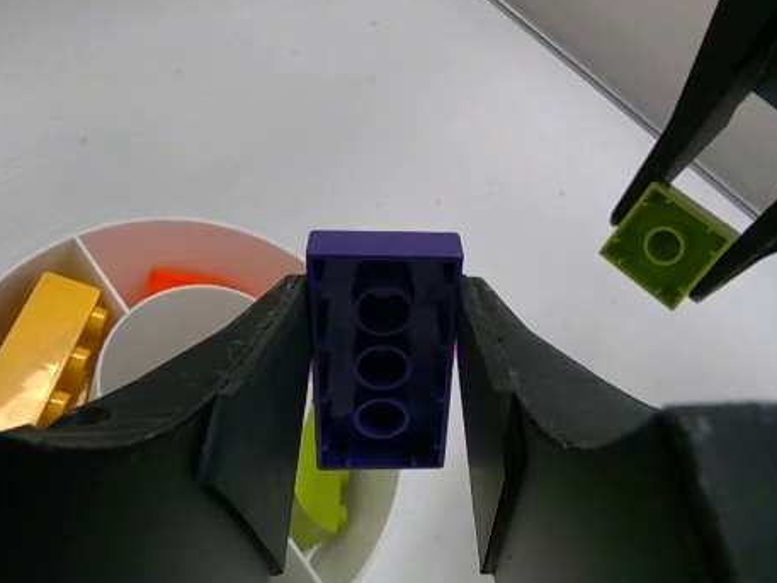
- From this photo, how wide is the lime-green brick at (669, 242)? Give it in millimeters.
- about 32 mm
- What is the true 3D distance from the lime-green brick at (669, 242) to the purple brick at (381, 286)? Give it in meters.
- about 0.127 m
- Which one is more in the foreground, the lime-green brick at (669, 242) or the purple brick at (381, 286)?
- the purple brick
